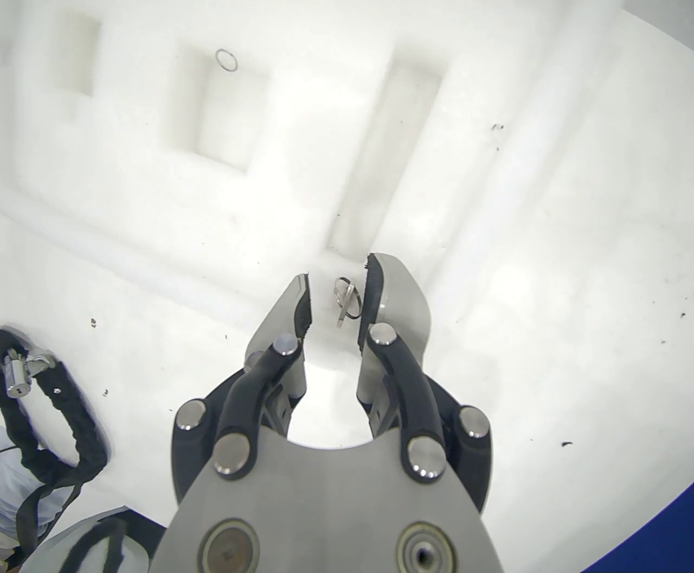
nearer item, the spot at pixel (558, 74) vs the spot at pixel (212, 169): The spot at pixel (558, 74).
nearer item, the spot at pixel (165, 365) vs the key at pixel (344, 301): The key at pixel (344, 301).
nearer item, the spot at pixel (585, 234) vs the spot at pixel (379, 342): The spot at pixel (379, 342).
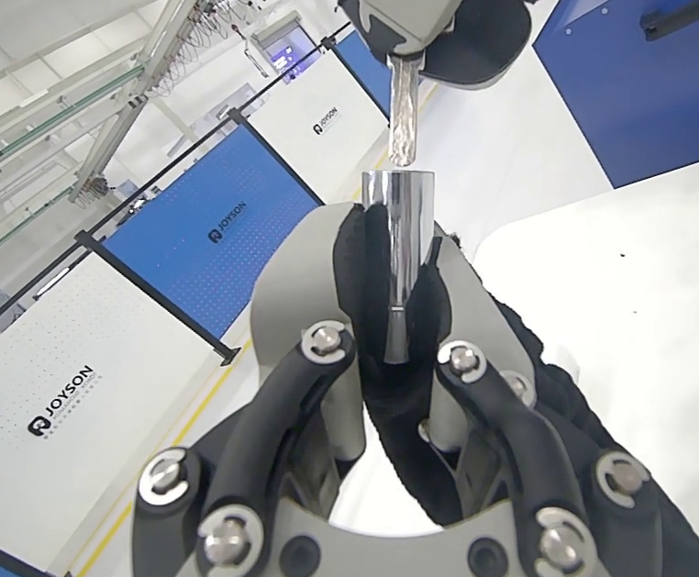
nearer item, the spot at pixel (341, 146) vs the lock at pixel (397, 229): The lock at pixel (397, 229).
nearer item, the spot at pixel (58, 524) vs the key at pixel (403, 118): The key at pixel (403, 118).
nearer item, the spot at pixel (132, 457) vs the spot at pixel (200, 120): The spot at pixel (132, 457).
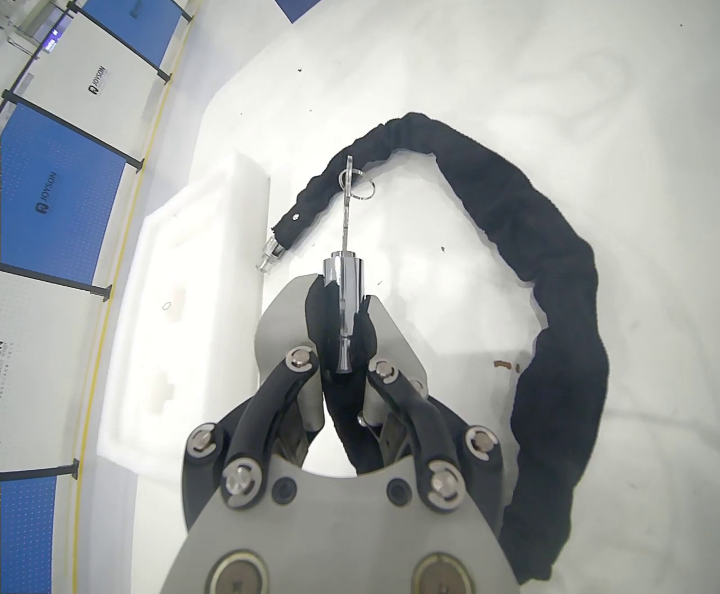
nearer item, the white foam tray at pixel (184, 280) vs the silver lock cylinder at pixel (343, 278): The silver lock cylinder.
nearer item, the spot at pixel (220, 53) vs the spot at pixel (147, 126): The spot at pixel (220, 53).
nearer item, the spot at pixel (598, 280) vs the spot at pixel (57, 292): The spot at pixel (598, 280).
